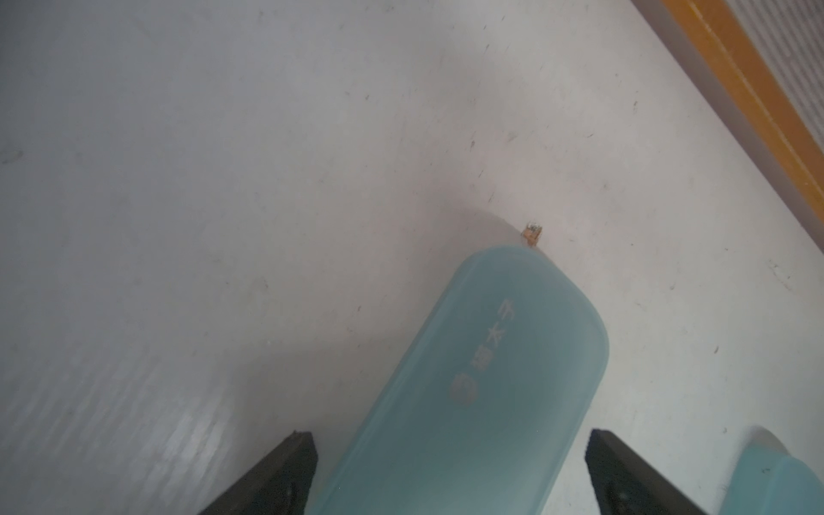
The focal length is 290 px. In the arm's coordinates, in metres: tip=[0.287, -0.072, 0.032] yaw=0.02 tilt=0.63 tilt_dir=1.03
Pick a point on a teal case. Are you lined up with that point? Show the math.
Teal case: at (461, 444)
Going straight down, the gripper lands at: (425, 422)
Offset right in the image ≈ 0.016 m
Offset up in the image ≈ -0.009 m
Image right, in the arm's axes = (cos(yaw), sin(yaw)) = (cos(0.02), sin(0.02)) = (1.000, 0.020)
Image up, in the arm's axes = (-sin(yaw), cos(yaw)) = (-0.020, 1.000)
Move = offset right · image right + offset up · image up = 0.016 · (1.000, 0.020) + (-0.009) · (-0.020, 1.000) = (0.016, -0.009) m
Target = tip + move = (0.287, -0.072) + (0.016, -0.009) = (0.303, -0.081) m
Distance to move = √(0.016² + (-0.009)²) = 0.018 m
Lined up (within 0.02 m)? 0.018 < 0.02, so yes
